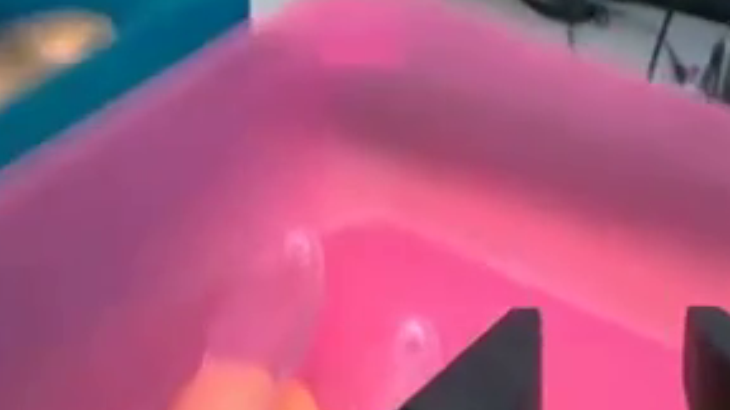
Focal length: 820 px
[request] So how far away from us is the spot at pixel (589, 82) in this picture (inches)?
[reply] Estimated at 8in.
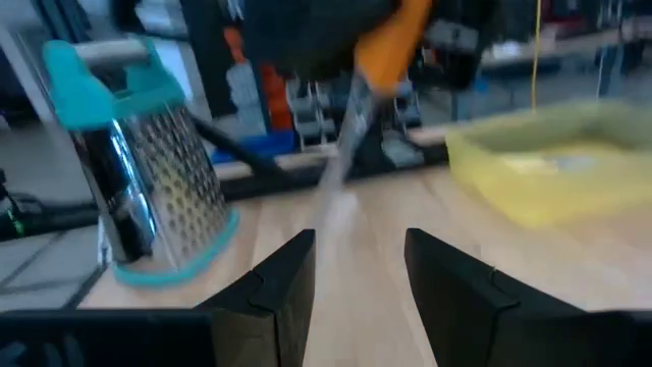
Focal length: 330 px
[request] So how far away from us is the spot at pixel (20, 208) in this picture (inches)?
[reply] Estimated at 21in.
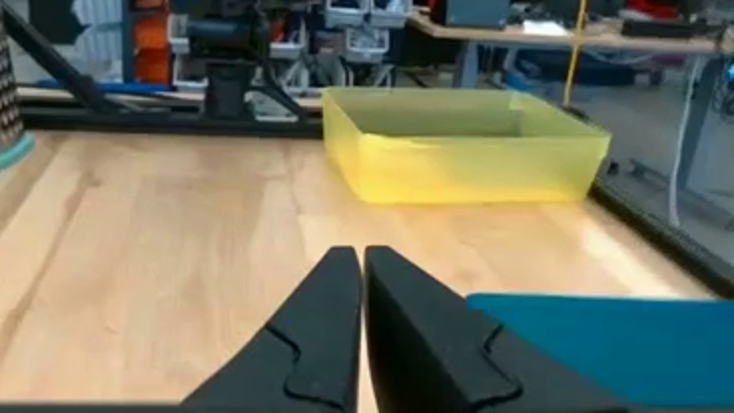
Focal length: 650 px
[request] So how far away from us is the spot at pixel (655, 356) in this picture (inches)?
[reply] Estimated at 15in.
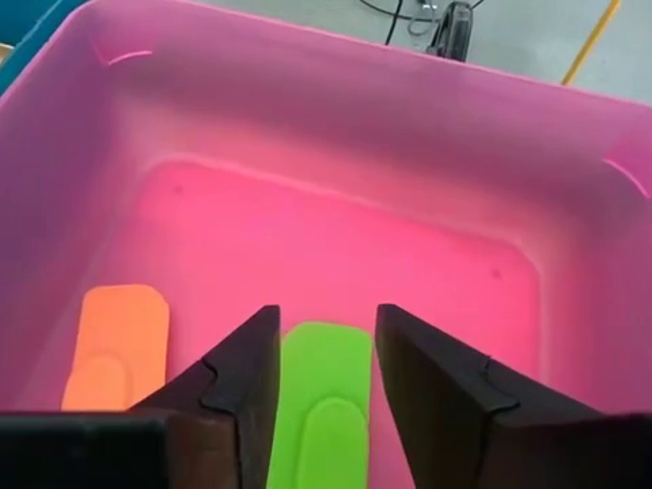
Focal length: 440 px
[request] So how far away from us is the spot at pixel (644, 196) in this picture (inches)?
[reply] Estimated at 6in.
